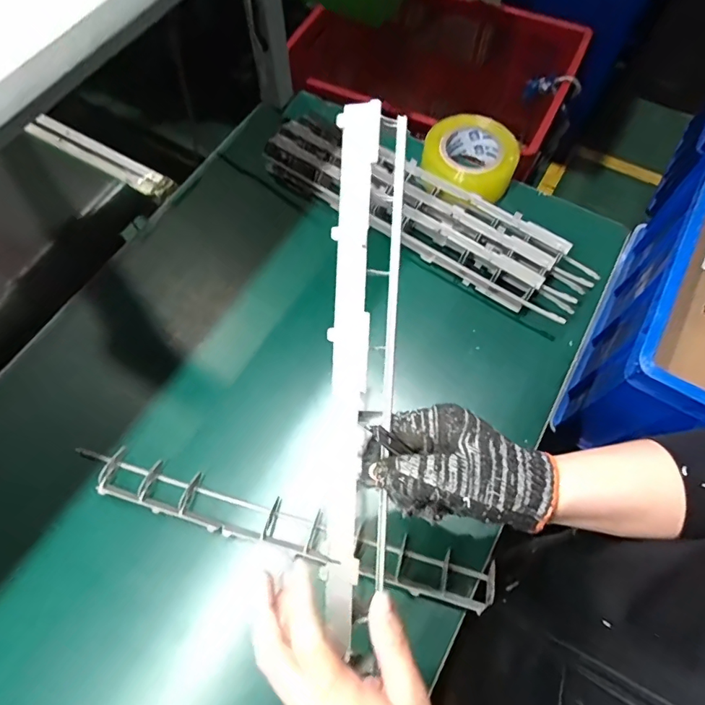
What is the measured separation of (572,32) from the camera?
4.060 ft

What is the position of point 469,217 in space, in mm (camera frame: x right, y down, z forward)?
(152, -175, 605)

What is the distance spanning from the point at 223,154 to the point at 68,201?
246mm

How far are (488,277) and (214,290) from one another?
1.195ft

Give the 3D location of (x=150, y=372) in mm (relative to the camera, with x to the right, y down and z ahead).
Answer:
(-250, 25, 574)

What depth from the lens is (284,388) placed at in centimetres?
54.4

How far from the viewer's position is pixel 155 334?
0.590m

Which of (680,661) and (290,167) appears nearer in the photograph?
(680,661)

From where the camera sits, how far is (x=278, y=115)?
74.3 centimetres

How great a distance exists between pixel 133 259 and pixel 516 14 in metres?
1.304

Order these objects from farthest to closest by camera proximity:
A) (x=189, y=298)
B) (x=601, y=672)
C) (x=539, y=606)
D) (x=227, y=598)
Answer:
(x=189, y=298) > (x=227, y=598) > (x=539, y=606) > (x=601, y=672)

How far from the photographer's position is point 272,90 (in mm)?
726

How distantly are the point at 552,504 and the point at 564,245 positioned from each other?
0.397 meters

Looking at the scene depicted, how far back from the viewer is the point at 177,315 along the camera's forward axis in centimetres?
59.8

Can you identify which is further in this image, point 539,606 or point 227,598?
point 227,598

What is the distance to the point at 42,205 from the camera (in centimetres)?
65.8

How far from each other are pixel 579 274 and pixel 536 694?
0.469 metres

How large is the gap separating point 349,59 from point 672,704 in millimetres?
1872

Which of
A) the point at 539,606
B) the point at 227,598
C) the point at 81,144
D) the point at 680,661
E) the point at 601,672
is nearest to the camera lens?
the point at 680,661

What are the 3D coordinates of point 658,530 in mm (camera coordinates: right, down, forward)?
(206, 120, 313)

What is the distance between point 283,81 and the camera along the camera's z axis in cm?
71.8

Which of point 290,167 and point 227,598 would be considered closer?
point 227,598

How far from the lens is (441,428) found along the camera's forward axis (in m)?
0.296
